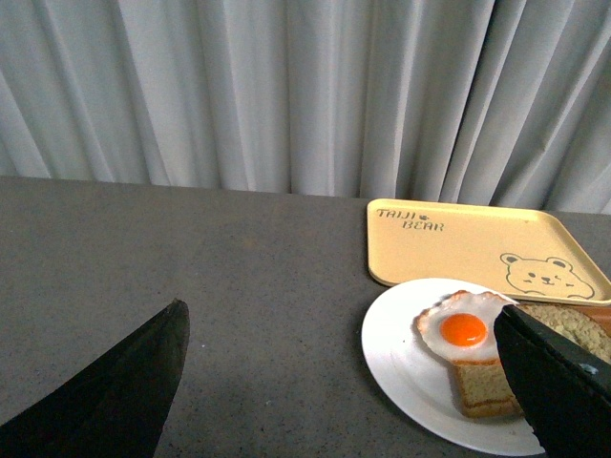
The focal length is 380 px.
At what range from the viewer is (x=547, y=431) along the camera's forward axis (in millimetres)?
80

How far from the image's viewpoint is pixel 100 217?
0.644 meters

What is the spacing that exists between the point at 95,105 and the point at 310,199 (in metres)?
0.411

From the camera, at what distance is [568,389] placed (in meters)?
0.074

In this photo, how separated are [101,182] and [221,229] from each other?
1.087 ft

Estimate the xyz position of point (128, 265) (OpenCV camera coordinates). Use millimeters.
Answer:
(-244, 43, 523)

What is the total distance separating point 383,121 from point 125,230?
1.471 feet

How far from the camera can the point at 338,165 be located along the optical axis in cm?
69.0

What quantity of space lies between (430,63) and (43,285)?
2.061 feet

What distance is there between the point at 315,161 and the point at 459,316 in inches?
14.53

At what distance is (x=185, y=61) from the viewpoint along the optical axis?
2.004 ft

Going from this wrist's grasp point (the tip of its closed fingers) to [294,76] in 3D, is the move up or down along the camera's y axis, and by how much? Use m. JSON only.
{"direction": "up", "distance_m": 0.269}

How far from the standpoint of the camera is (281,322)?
1.411 ft

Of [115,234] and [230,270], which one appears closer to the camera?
[230,270]

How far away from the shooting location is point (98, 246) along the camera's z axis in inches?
22.19

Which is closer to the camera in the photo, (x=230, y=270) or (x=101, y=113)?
(x=230, y=270)

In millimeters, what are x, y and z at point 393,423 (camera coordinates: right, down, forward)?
(77, 163, 327)

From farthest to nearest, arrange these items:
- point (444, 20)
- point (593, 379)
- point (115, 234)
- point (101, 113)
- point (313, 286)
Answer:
point (101, 113) > point (115, 234) > point (444, 20) > point (313, 286) > point (593, 379)

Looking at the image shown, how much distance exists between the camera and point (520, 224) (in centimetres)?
61.5

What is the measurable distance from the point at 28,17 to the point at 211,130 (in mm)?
317

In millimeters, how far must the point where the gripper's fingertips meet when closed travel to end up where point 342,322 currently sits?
340

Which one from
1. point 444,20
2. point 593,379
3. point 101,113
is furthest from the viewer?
point 101,113

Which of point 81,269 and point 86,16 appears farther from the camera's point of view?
point 86,16

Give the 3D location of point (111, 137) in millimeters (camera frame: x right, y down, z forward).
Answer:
(-357, -178, 698)

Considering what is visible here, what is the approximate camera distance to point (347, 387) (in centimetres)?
35.8

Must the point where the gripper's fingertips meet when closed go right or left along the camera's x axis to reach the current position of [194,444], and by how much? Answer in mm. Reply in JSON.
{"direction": "left", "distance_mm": 100}

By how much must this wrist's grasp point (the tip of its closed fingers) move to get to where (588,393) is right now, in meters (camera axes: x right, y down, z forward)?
(0.043, 0.008, -0.032)
